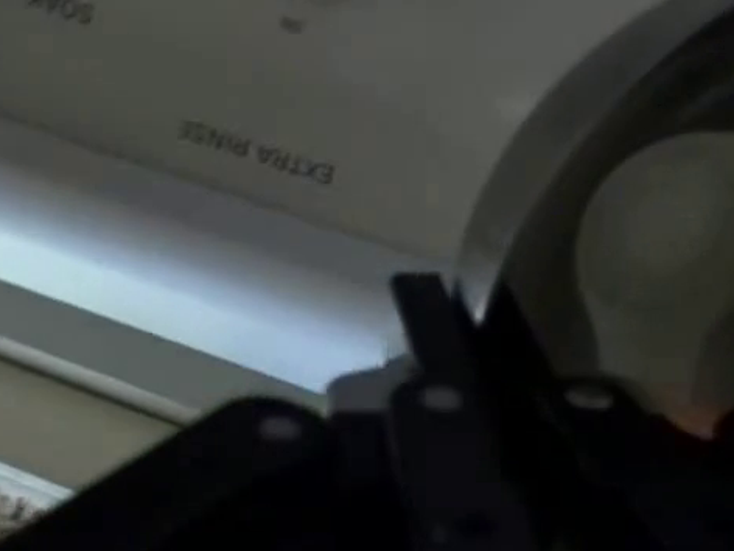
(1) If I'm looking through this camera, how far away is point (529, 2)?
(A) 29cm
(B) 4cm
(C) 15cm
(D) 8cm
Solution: (A) 29cm
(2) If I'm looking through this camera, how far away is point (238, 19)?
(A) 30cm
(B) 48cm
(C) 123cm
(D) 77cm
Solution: (A) 30cm
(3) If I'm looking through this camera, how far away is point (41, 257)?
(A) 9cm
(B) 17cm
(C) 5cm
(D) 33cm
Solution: (D) 33cm
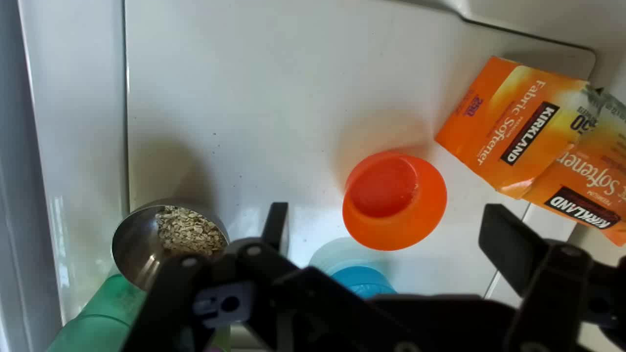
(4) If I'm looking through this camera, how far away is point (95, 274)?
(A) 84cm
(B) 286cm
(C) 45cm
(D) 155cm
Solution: (C) 45cm
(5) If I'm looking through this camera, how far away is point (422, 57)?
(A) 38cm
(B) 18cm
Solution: (A) 38cm
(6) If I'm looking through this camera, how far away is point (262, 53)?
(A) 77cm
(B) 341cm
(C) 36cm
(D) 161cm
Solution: (C) 36cm
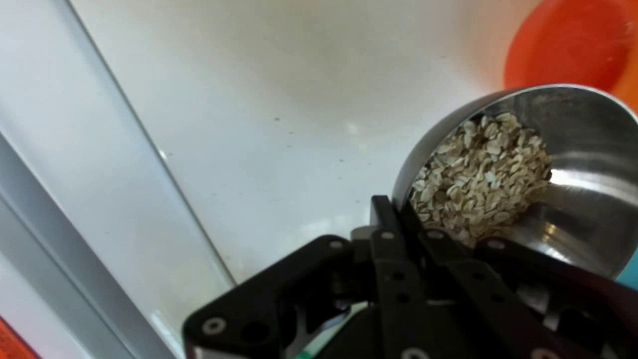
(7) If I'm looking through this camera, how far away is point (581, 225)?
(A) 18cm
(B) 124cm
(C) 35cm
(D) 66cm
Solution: (A) 18cm
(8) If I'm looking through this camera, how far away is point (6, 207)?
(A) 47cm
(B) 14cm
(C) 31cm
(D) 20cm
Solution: (C) 31cm
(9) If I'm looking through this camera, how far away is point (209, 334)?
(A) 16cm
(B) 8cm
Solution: (B) 8cm
